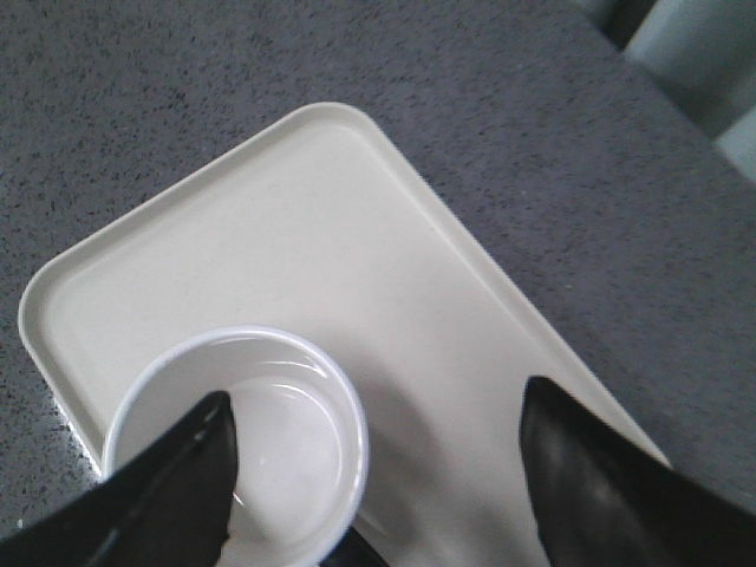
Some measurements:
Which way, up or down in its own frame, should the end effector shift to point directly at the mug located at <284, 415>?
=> Down.
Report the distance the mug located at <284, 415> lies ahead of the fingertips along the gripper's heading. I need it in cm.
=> Around 15.4 centimetres.
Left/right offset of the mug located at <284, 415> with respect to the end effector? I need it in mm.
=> Left 50 millimetres.
